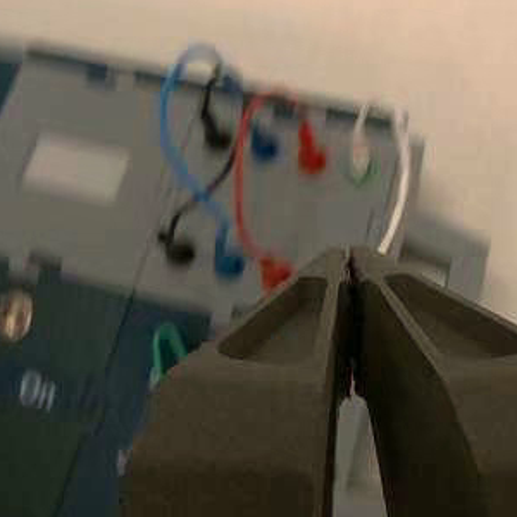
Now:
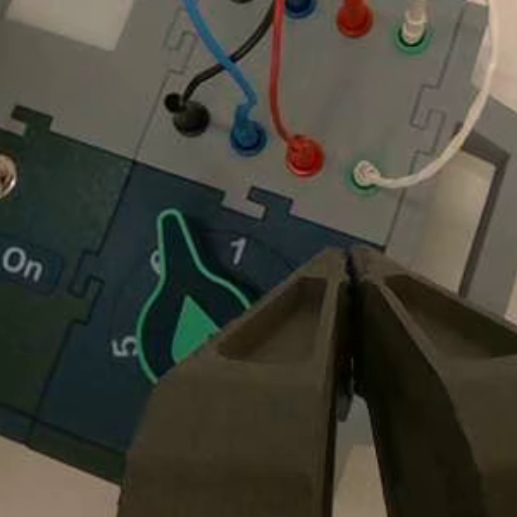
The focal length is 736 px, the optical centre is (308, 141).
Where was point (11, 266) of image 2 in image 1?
[27, 394]
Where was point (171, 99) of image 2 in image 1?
[162, 235]
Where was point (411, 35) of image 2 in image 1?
[358, 170]
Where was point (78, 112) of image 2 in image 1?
[84, 254]
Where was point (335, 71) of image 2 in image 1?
[297, 202]
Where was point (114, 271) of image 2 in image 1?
[118, 389]
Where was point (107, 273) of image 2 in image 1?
[112, 391]
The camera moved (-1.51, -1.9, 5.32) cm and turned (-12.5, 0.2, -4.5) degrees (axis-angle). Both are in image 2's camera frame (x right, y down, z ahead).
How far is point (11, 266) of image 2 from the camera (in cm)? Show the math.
Match in image 1: (27, 394)
Lens distortion: small
Corrected for the turn = (27, 394) rotated by (12.5, -0.2, 4.5) degrees = (25, 203)
Parallax in y = 203 − 266 = -63 px
Pixels from centre = 203 − 141 = 62 px
Depth = (focal length × move down − pixels from centre × move ahead) ÷ parallax = (736 × (-1.9) − 62 × 5.32) ÷ (-63) = (-1398.4 − 329.84) ÷ (-63) = -1728.24 ÷ (-63) = 27.4 cm
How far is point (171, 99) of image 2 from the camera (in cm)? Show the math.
Match in image 1: (162, 235)
Lens distortion: small
Corrected for the turn = (162, 235) rotated by (12.5, -0.2, 4.5) degrees = (159, 62)
Parallax in y = 62 − 99 = -37 px
Pixels from centre = 62 − 141 = -79 px
Depth = (focal length × move down − pixels from centre × move ahead) ÷ parallax = (736 × (-1.9) − (-79) × 5.32) ÷ (-37) = (-1398.4 − (-420.28)) ÷ (-37) = -978.12 ÷ (-37) = 26.4 cm
